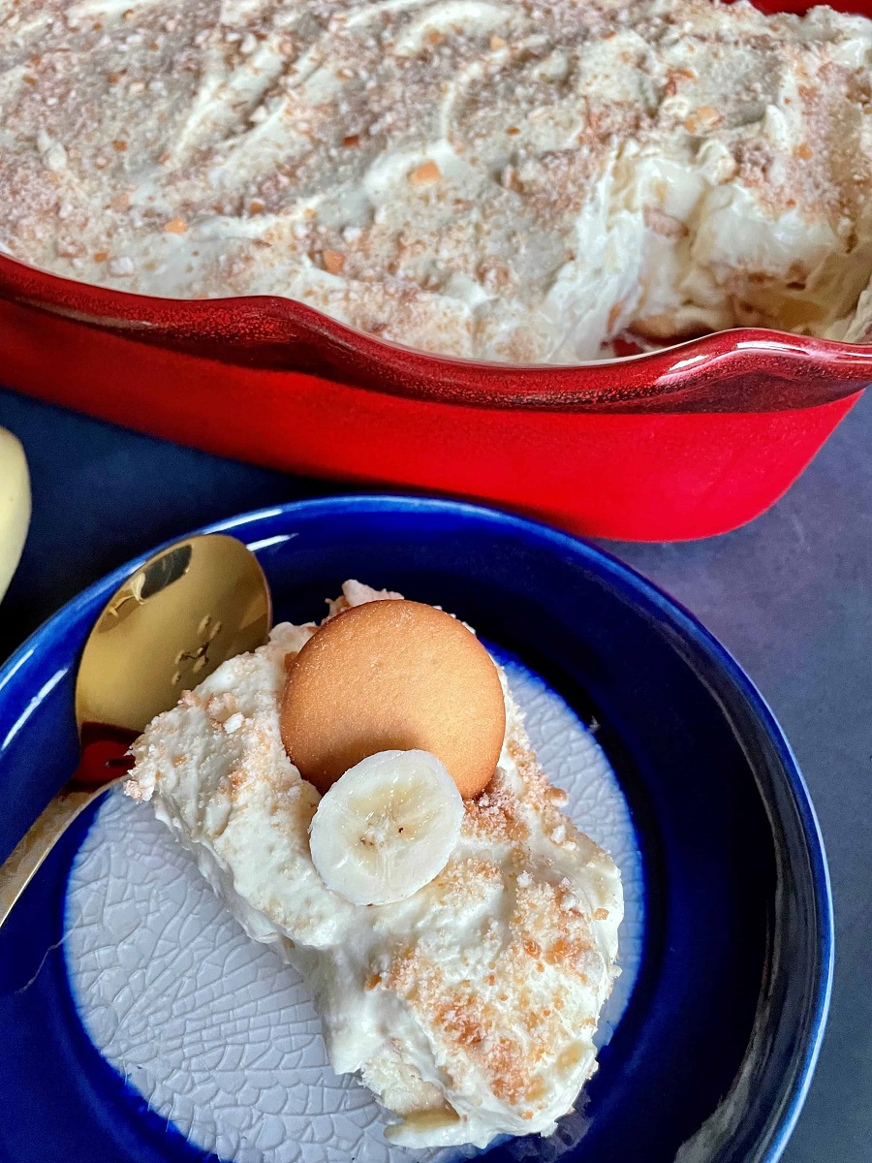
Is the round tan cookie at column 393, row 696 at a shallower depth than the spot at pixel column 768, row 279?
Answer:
yes
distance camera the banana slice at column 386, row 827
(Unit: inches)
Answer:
roughly 10.0in
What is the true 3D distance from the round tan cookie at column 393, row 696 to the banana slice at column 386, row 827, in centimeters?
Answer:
roughly 2.7cm
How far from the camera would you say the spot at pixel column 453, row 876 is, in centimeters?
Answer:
roughly 25.9cm
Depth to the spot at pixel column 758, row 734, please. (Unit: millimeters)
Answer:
roughly 292mm
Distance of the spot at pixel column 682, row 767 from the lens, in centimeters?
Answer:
roughly 30.0cm
